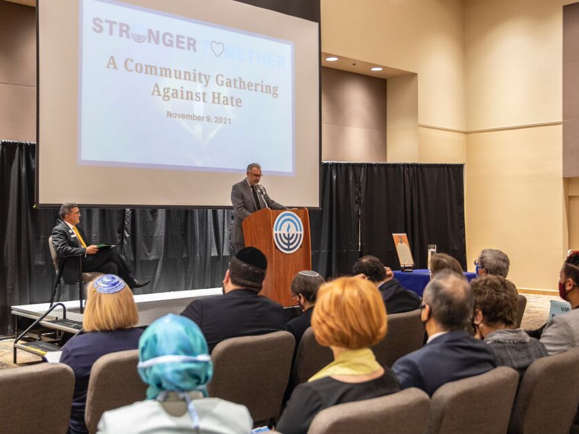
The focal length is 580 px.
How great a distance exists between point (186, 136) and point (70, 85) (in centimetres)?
120

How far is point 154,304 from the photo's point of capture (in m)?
5.62

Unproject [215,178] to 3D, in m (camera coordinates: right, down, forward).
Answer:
(-0.79, -0.41, 6.17)

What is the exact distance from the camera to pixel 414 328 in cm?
319

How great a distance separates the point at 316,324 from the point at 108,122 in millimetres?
4322

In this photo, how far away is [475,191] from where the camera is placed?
10.6m

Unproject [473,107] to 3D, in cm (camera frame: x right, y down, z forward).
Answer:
(334, -199, 1054)

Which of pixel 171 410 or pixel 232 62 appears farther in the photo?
pixel 232 62

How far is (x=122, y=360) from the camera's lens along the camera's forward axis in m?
2.05

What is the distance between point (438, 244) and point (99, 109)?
6.27 metres

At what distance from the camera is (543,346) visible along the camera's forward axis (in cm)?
227

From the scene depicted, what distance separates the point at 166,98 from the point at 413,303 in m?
3.44

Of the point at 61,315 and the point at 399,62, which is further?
the point at 399,62

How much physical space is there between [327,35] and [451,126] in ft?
9.88

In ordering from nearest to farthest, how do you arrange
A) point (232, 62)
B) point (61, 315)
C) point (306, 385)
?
point (306, 385)
point (61, 315)
point (232, 62)

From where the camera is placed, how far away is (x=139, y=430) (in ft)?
3.84

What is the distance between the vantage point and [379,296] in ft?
5.40

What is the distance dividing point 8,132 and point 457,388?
6.22 metres

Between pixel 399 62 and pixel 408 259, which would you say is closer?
pixel 408 259

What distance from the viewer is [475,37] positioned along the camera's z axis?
34.5ft

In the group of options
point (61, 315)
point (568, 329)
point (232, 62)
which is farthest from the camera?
point (232, 62)

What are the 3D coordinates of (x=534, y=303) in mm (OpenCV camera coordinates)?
(3645, 1289, 8656)

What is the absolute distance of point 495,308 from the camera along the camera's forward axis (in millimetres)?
2354
